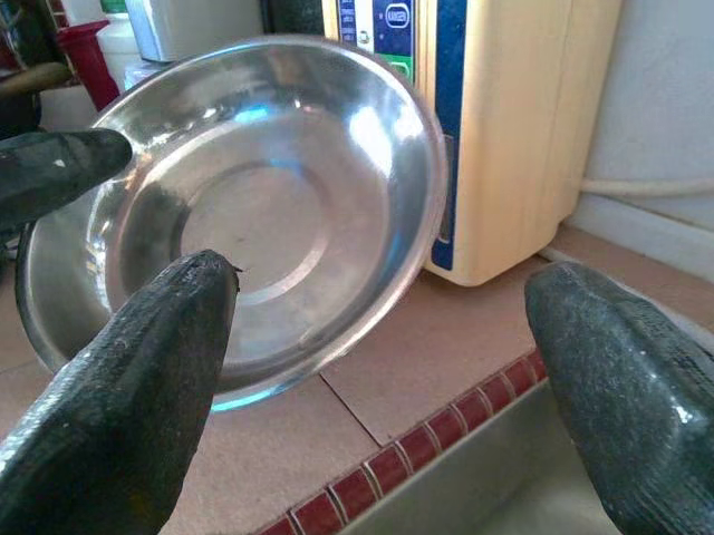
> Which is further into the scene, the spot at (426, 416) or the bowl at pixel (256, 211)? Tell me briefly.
the spot at (426, 416)
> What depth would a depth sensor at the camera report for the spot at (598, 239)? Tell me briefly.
Around 37.2 centimetres.
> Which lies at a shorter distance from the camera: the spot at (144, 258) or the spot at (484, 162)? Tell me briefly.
I'd say the spot at (144, 258).
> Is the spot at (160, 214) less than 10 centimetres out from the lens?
No
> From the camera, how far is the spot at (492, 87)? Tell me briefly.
Approximately 22.7 centimetres.
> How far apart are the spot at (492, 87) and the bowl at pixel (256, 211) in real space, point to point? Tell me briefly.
13.7 centimetres or so.
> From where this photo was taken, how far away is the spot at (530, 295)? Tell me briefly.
Approximately 9.6 centimetres.
